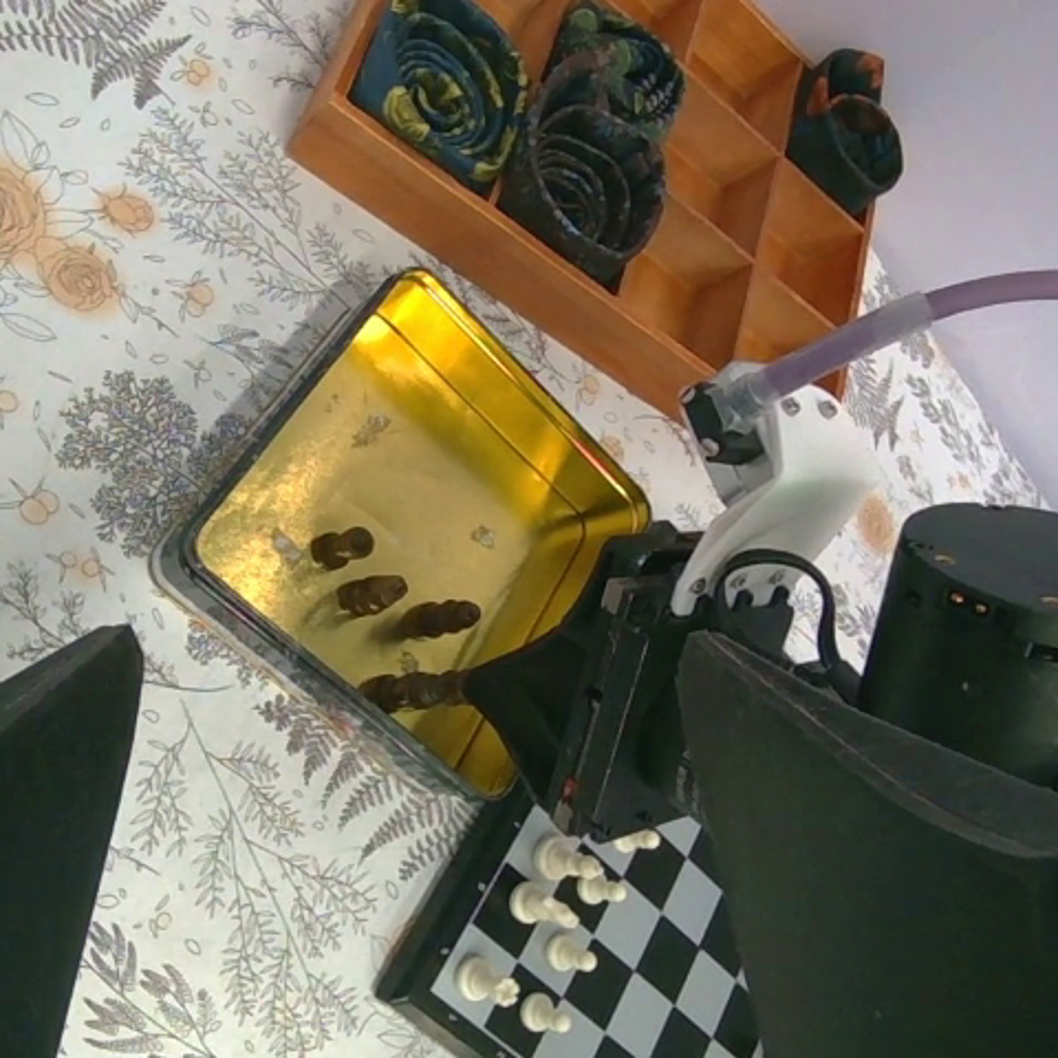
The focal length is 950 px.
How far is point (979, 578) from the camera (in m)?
0.194
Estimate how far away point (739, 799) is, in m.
0.123
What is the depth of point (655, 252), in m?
0.556
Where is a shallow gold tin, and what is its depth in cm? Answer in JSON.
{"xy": [426, 450], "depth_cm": 45.6}
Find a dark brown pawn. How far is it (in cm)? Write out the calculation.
Pixel: (366, 596)
Opposite edges: (338, 603), (407, 586)
Apparent span = √((407 - 338)² + (603 - 586)²) = 71 px
Physical span ≈ 3.2 cm
Depth = focal length · physical span / apparent span = 950 · 3.2 / 71 = 42.8 cm
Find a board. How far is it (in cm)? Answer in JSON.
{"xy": [660, 1003], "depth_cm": 46.2}
